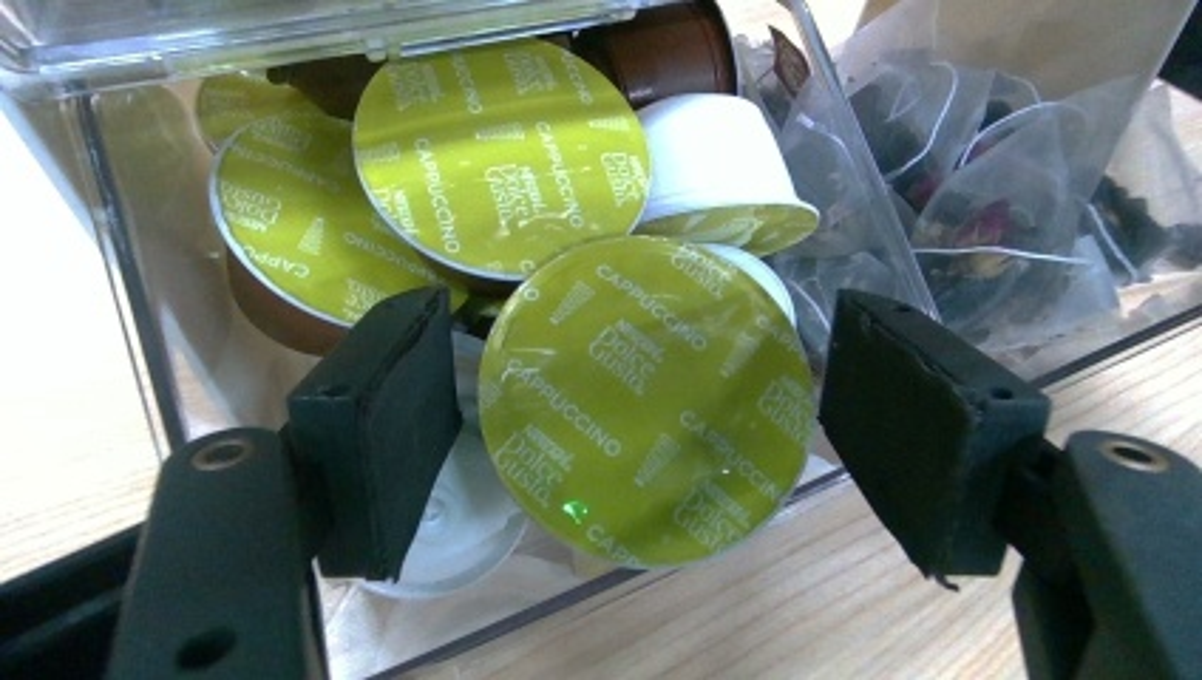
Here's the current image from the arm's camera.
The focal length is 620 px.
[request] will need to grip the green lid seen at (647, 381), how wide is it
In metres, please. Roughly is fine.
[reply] Around 0.05 m
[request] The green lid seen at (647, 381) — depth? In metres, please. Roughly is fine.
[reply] Around 0.10 m
